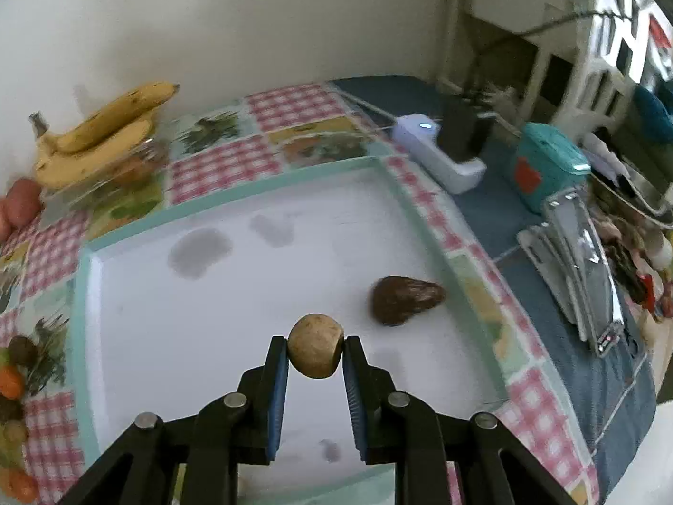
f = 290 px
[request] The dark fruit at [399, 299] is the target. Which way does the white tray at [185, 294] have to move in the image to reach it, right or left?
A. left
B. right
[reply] B. right
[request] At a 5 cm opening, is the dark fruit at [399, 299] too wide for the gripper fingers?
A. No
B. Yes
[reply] A. No
